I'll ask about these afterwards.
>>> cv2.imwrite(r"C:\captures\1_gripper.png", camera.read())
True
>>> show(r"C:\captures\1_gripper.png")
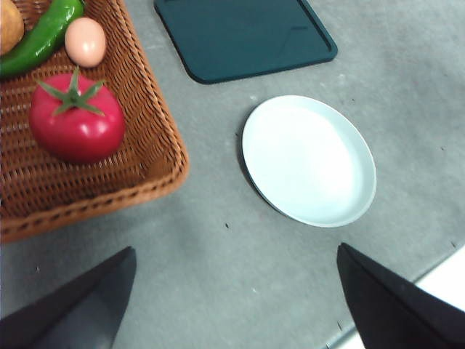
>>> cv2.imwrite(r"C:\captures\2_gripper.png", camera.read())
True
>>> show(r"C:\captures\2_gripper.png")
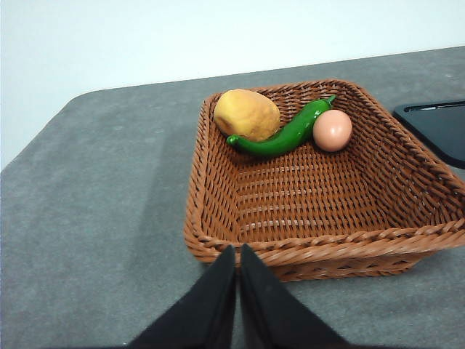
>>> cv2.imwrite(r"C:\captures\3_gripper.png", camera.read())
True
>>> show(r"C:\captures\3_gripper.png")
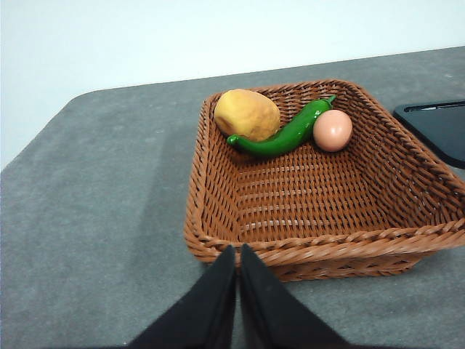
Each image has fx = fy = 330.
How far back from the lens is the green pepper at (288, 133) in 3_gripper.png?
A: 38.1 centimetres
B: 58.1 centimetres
A
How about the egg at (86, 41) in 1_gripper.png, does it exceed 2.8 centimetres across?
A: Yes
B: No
A
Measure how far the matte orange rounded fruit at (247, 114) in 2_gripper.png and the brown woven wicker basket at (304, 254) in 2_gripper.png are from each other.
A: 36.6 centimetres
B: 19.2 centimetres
B
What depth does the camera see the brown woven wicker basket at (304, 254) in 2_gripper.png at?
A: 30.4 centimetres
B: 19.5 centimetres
B
